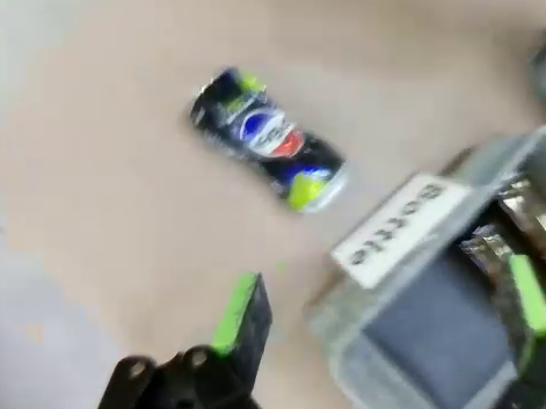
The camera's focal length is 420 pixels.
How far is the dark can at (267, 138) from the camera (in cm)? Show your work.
Actual span ≈ 13.1 cm
Edges: (205, 87), (336, 195)
Apparent span = sqrt((336 - 205)^2 + (195 - 87)^2) = 170 px
Depth = focal length * actual span / apparent span = 420 * 13.1 / 170 = 32.4 cm
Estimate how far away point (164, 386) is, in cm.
9.2
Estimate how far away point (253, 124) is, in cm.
31.9
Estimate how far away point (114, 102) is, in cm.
35.2
